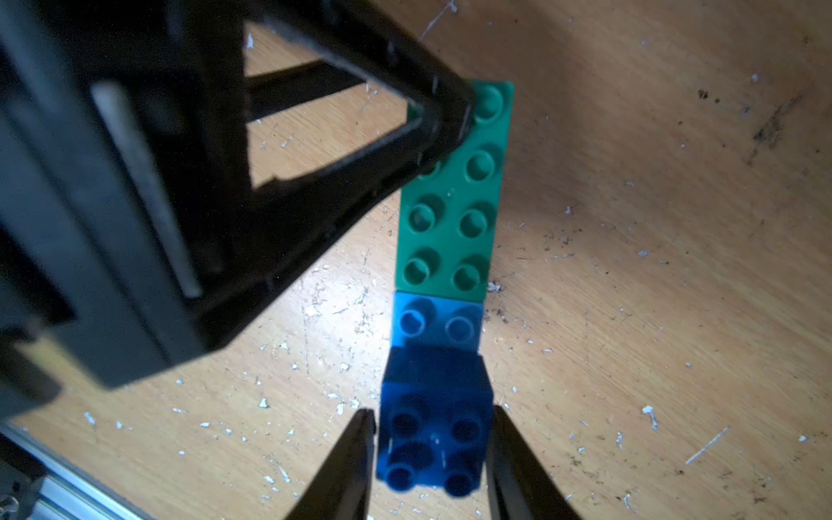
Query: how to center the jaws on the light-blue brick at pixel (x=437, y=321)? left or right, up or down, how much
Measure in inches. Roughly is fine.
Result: 0 in to the right; 1 in up.
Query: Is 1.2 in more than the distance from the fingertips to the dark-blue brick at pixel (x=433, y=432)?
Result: Yes.
